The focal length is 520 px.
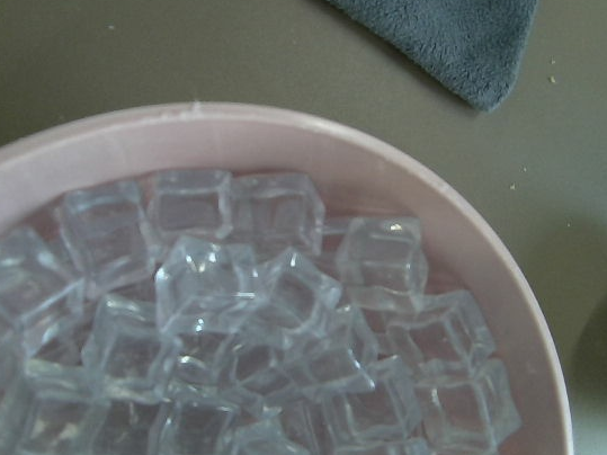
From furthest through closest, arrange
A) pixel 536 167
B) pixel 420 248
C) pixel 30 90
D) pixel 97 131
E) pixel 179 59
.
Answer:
pixel 536 167
pixel 179 59
pixel 30 90
pixel 420 248
pixel 97 131

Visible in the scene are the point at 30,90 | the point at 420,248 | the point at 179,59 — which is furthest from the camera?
the point at 179,59

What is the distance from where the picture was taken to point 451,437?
0.18 m

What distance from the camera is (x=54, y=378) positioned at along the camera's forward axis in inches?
5.67

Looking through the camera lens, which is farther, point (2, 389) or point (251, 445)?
point (251, 445)

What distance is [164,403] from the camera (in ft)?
0.51

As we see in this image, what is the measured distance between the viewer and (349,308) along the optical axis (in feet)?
0.55

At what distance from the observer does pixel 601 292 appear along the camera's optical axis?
30.9 centimetres

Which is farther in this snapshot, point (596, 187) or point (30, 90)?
point (596, 187)

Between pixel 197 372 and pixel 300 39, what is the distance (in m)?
0.15

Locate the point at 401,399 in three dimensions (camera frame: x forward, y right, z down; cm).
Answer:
(17.4, 3.2, 5.7)

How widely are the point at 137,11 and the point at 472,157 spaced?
0.17 meters

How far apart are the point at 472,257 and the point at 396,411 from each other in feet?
0.18

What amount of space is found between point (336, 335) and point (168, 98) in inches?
4.48

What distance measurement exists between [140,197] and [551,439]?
153 mm

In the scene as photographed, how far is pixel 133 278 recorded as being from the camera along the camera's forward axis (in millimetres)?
144

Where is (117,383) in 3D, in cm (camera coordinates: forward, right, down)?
(15.0, -5.3, 4.5)

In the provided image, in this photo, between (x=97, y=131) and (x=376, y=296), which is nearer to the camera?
(x=97, y=131)

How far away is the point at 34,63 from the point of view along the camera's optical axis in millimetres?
185

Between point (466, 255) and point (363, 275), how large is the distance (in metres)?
0.03

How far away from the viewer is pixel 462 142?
0.27 meters

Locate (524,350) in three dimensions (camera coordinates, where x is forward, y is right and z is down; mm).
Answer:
(176, 74, 41)

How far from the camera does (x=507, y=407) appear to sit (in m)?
0.18
